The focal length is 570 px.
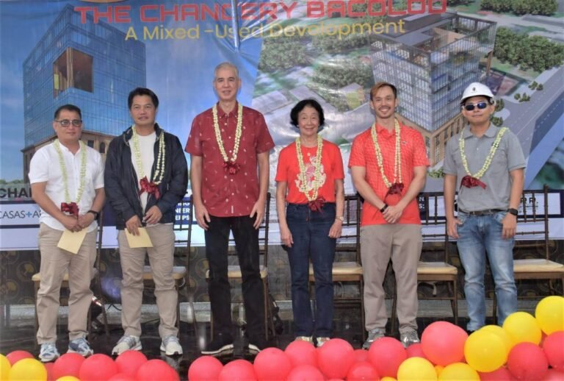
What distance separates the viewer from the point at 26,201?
174 inches

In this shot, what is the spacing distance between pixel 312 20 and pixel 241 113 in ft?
3.98

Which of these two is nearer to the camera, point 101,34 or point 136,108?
point 136,108

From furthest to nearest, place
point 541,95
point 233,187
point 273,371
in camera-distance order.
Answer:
point 541,95
point 233,187
point 273,371

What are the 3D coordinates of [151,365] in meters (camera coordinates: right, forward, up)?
(-0.49, 2.14, -0.65)

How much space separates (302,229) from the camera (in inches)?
135

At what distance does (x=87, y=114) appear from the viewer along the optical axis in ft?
14.4

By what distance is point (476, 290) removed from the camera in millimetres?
3408

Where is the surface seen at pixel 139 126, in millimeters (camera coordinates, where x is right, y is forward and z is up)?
(-895, 3600, 405)

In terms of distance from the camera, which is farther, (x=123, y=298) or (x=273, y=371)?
(x=123, y=298)

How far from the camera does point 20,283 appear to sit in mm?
4621

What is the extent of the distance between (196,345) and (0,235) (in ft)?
6.22

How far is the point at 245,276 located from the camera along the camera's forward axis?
11.4 ft

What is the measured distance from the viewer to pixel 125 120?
443cm

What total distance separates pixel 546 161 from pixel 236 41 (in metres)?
2.45

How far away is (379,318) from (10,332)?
271cm

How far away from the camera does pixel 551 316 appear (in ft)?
7.07

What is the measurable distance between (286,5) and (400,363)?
2.96 meters

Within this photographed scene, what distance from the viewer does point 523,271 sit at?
3.75 m

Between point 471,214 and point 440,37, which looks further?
point 440,37

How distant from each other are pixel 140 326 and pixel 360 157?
76.1 inches

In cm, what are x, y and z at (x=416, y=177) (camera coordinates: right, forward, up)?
(80, 340, 8)

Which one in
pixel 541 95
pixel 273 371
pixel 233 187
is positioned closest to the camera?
pixel 273 371
